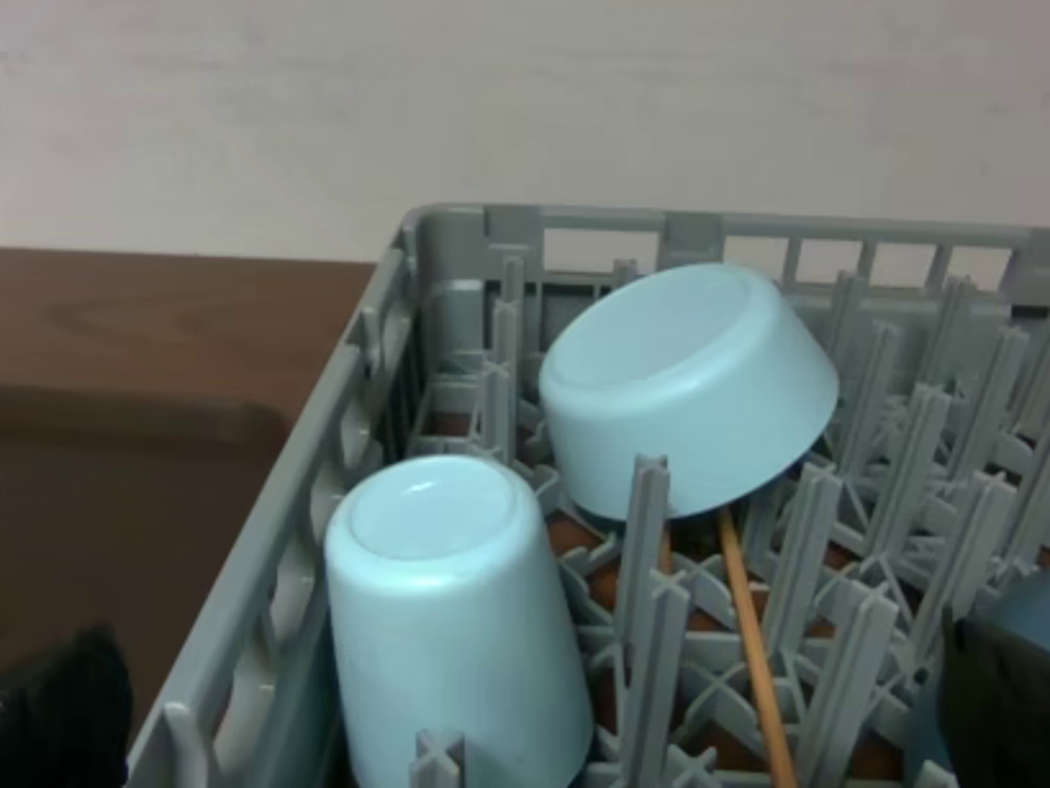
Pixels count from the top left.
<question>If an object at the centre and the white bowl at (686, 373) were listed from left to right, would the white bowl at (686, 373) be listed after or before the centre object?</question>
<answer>after</answer>
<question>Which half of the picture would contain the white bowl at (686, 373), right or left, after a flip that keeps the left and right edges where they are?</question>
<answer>right</answer>
